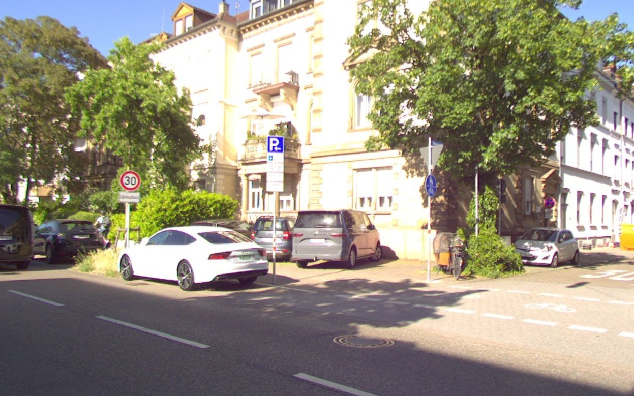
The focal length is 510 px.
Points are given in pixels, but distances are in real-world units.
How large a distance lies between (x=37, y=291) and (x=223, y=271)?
4280mm

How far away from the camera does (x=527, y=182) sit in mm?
25682

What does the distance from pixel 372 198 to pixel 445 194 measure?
370 cm

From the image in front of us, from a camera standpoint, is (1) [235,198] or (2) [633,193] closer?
(1) [235,198]

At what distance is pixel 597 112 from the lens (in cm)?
1717

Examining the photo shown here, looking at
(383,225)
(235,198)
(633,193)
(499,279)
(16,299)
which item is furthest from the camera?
(633,193)

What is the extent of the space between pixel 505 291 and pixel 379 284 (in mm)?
3151

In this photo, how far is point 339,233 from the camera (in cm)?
1543

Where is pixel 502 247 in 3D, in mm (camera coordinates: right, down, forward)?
(5853, 1528, 15624)

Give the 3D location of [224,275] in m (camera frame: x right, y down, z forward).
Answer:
(-1.98, 1.64, 11.11)

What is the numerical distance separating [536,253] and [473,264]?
5042 millimetres

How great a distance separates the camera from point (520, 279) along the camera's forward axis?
1574 cm

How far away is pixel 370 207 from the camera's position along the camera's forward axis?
75.2 ft

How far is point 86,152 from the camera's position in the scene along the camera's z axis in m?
47.9

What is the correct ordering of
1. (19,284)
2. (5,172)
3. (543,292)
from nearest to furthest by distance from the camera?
1. (543,292)
2. (19,284)
3. (5,172)

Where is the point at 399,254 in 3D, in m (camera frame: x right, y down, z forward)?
(3.27, 2.17, 19.77)

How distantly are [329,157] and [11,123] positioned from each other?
751 inches

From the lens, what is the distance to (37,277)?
49.9ft

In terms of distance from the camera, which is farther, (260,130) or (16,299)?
(260,130)

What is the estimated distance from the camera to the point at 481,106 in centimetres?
1561

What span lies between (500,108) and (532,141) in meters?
1.35

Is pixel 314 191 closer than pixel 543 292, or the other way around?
pixel 543 292

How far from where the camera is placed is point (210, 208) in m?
24.6
